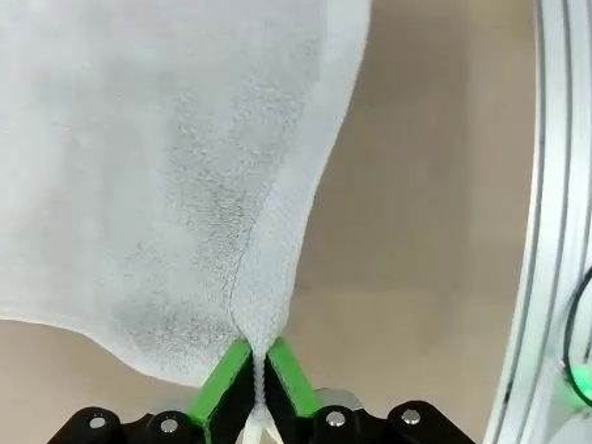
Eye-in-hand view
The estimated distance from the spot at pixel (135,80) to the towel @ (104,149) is 42 mm.
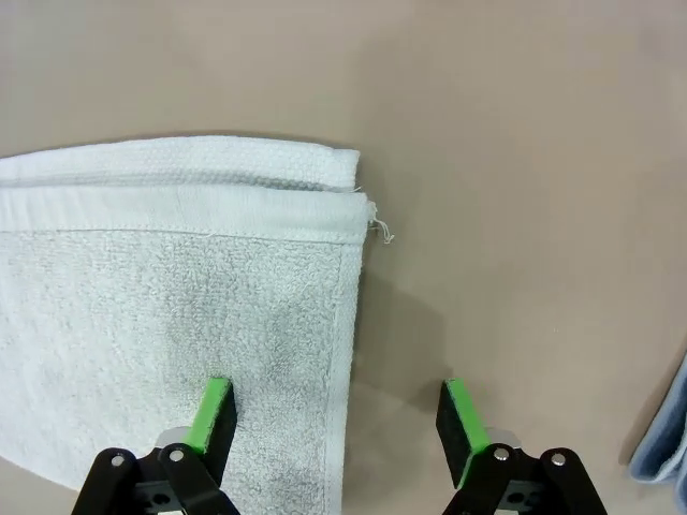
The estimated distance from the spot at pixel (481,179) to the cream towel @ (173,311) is 119 mm.
